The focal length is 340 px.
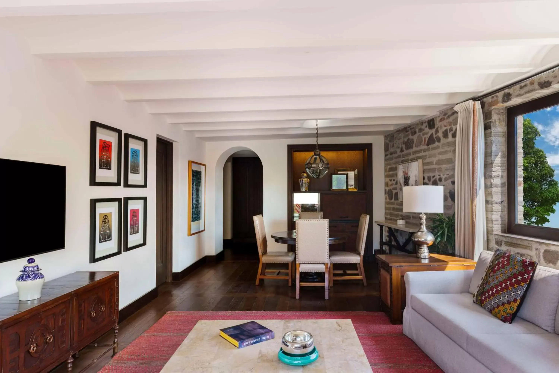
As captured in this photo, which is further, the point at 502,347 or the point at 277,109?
the point at 277,109

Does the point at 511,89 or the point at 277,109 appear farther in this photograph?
the point at 277,109

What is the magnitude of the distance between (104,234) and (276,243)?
411 cm

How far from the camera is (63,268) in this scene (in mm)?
2758

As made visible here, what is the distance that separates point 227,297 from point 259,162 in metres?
4.90

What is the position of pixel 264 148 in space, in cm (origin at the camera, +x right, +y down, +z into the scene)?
(-30, -77, 692)

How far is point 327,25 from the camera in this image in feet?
7.88

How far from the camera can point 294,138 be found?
268 inches

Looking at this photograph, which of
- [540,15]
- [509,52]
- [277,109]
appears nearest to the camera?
[540,15]

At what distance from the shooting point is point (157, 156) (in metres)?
5.11

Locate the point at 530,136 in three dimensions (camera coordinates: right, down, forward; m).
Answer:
(2.39, -0.47, 3.28)

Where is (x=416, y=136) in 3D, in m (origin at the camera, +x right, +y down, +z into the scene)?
(2.11, -0.77, 5.31)

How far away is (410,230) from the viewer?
4.75 metres

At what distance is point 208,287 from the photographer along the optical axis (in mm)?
4910

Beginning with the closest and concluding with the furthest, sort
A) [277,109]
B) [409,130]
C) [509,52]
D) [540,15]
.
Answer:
[540,15]
[509,52]
[277,109]
[409,130]

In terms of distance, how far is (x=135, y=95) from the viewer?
3.71 metres

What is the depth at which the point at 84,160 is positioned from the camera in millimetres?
3053

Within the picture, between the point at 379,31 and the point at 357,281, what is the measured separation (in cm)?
375

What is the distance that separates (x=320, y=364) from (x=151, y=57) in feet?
8.90

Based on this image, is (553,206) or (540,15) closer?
(540,15)

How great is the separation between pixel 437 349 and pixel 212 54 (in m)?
2.75

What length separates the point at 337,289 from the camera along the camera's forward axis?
474 centimetres

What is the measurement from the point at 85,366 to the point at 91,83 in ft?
7.84
